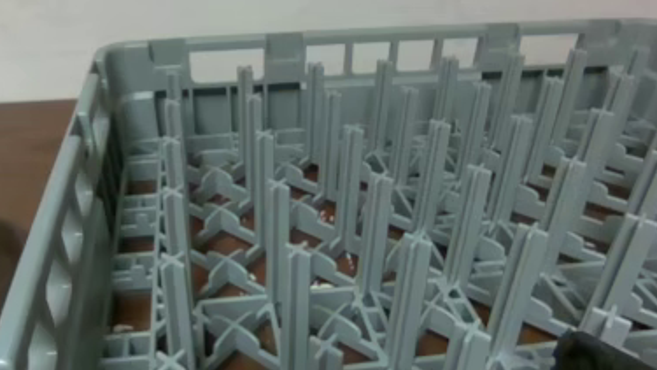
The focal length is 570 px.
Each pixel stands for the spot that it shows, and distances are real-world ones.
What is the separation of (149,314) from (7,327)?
14.1cm

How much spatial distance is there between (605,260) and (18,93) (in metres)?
0.545

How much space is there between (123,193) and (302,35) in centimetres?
19.1

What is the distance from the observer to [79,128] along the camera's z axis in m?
0.313

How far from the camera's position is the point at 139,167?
438 millimetres

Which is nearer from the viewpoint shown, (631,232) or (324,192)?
(631,232)

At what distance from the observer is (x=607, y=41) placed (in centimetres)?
51.7

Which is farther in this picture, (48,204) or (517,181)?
(517,181)

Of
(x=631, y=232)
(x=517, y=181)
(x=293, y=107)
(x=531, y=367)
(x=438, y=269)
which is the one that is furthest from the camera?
(x=293, y=107)

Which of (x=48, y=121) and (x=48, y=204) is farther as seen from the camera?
(x=48, y=121)

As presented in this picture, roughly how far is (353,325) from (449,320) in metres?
0.052

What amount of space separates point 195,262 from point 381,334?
0.120m

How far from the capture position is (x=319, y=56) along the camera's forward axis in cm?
47.0

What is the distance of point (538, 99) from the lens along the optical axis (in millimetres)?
513

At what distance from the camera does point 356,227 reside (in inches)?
14.86

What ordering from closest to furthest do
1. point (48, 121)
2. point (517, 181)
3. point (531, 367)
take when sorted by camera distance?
point (531, 367) → point (517, 181) → point (48, 121)

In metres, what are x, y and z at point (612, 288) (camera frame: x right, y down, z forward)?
(0.152, 0.056, 0.328)

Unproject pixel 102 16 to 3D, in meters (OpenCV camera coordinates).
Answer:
(-0.224, -0.167, 0.537)

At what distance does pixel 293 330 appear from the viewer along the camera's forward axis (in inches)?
10.18

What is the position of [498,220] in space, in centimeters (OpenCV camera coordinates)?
(11.3, 2.4, 40.2)

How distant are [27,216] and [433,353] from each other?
29.8 cm

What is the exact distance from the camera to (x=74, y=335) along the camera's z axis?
238mm

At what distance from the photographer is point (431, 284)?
336 millimetres
